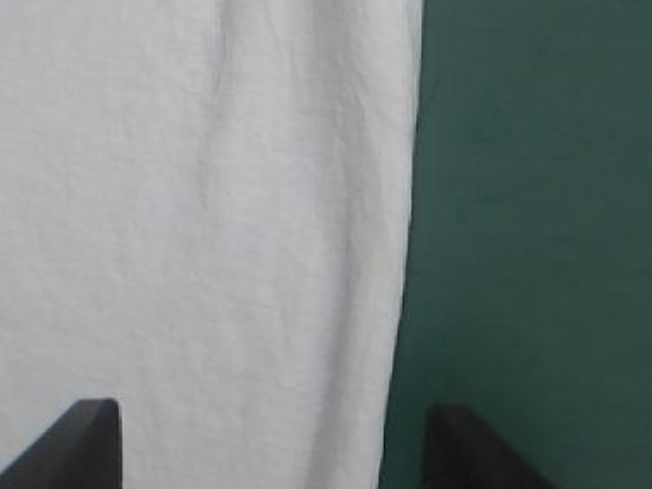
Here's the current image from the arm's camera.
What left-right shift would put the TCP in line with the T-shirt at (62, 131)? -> left 0.077 m
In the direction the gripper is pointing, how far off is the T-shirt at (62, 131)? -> ~0.212 m
